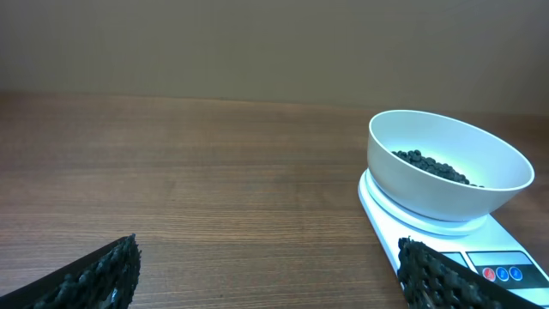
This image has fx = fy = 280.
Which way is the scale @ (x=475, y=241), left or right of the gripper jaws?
The answer is right.
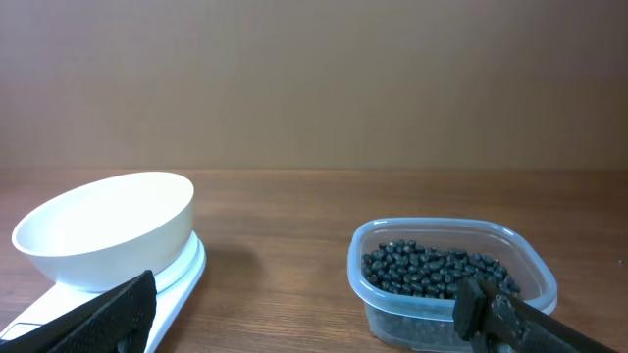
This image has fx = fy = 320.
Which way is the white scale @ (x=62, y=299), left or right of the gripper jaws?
The answer is left.
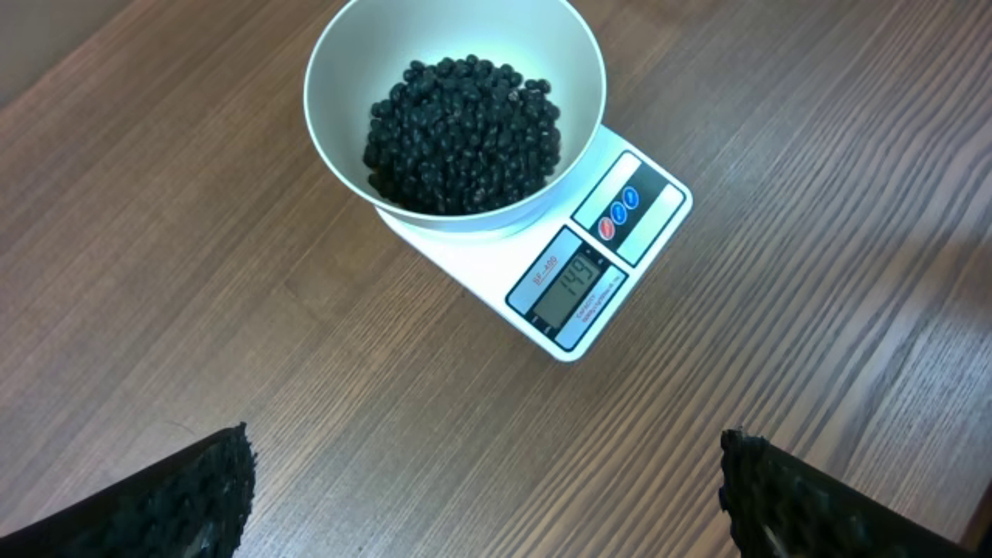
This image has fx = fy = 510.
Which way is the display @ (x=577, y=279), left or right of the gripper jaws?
The answer is right.
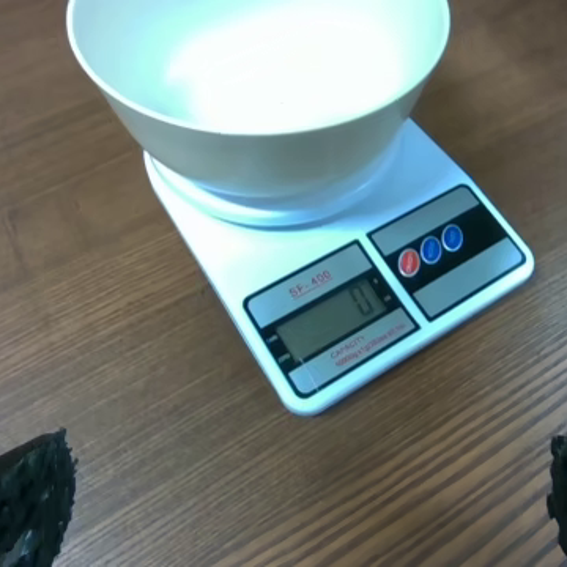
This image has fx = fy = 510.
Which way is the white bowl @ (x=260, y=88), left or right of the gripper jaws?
The answer is left.
